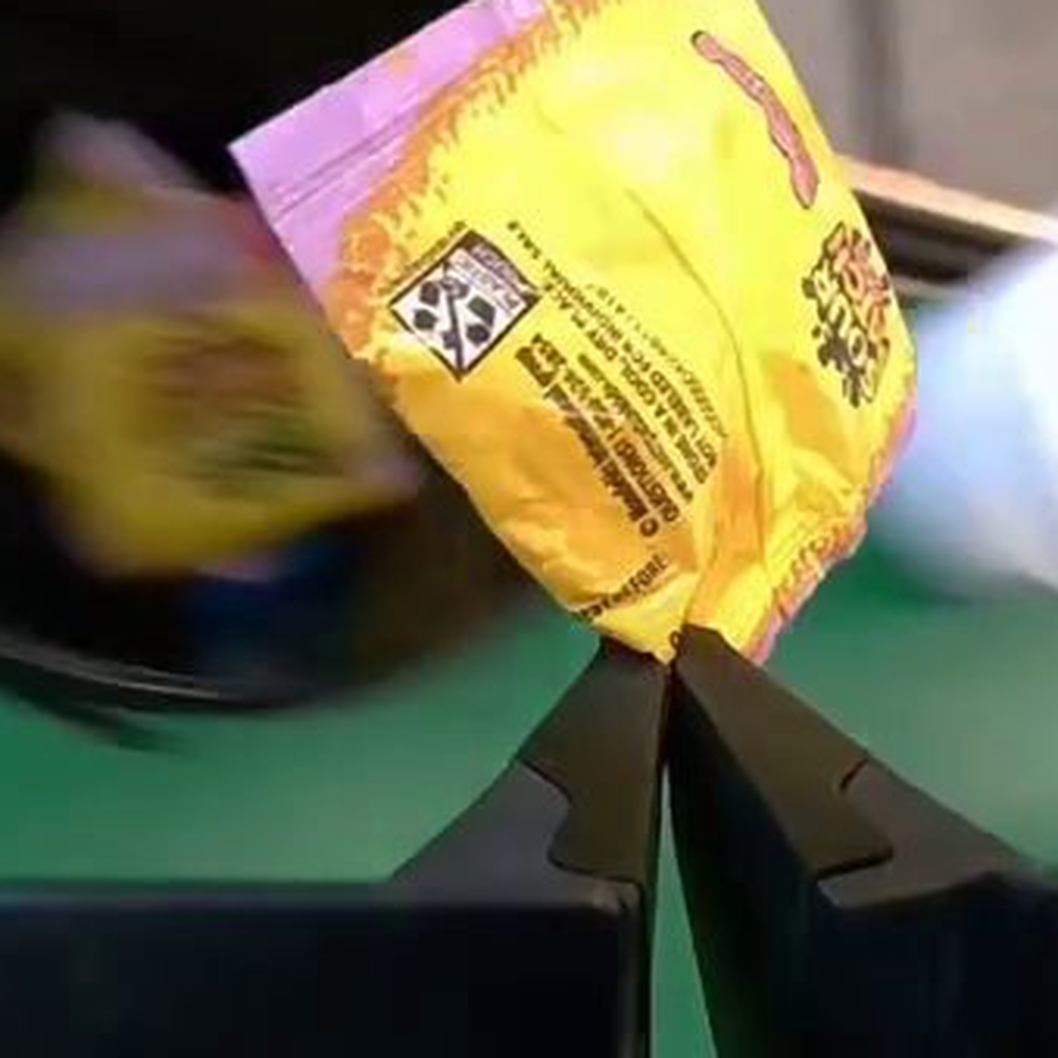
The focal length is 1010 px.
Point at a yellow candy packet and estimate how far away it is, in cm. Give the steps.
Location: (557, 201)
Edges: (454, 10), (804, 597)
Size in pixels = √((804 - 454)² + (597 - 10)²) = 683 px
Actual size ≈ 7.5 cm
Depth = focal length × actual size / size in pixels = 1010 × 7.5 / 683 = 11.1 cm
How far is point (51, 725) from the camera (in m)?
0.232
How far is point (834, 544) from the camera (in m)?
0.123
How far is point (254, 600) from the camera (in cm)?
25.4
